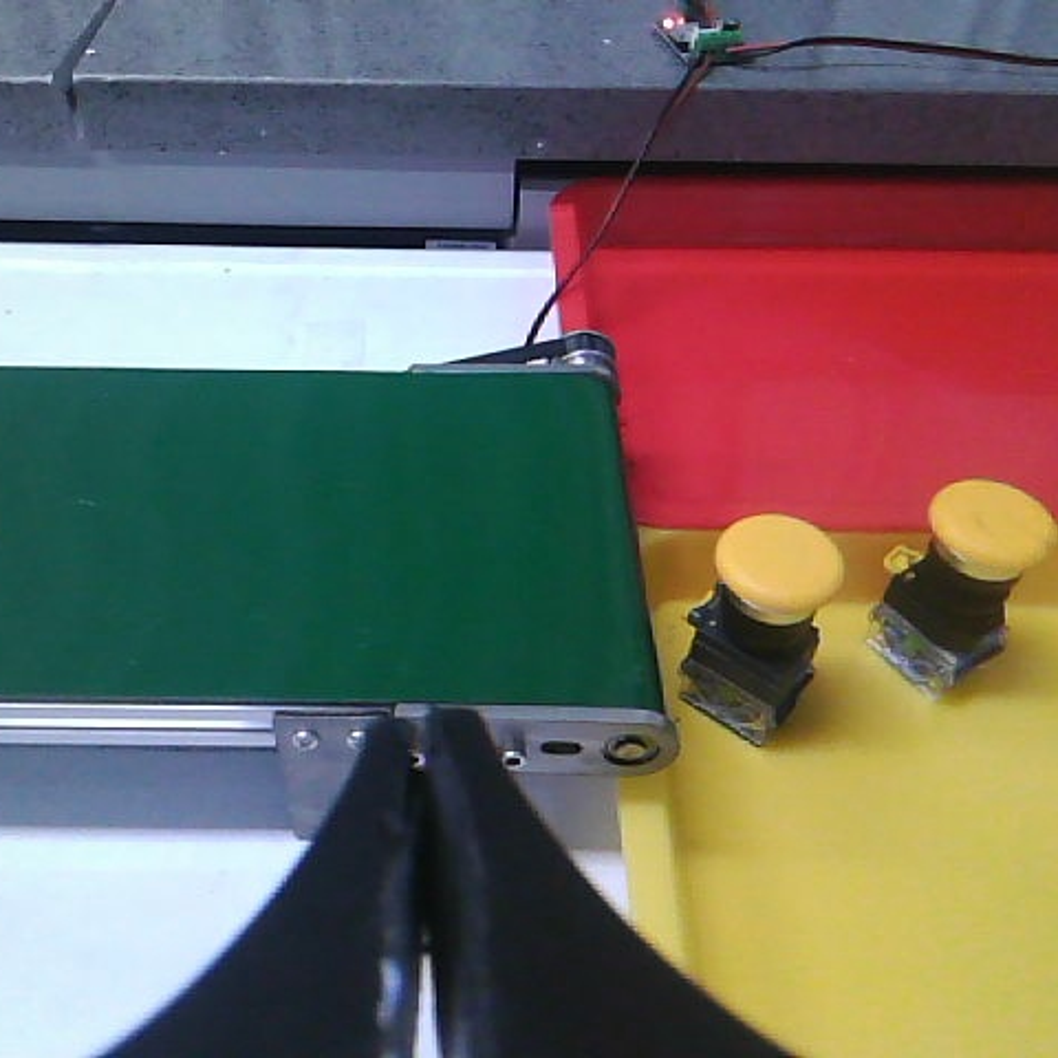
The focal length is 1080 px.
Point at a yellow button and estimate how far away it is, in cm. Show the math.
Pixel: (774, 560)
Opposite edges: (739, 520), (818, 606)
Size in pixels = √((818 − 739)² + (606 − 520)²) = 117 px
Actual size ≈ 3.6 cm
Depth = focal length × actual size / size in pixels = 1080 × 3.6 / 117 = 33.2 cm
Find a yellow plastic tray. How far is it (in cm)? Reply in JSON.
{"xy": [898, 880], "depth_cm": 34.1}
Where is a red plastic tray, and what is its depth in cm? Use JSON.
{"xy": [838, 347], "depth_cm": 53.2}
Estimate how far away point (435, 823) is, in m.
0.09
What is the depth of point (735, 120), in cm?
53.1
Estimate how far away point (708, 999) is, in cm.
6.6
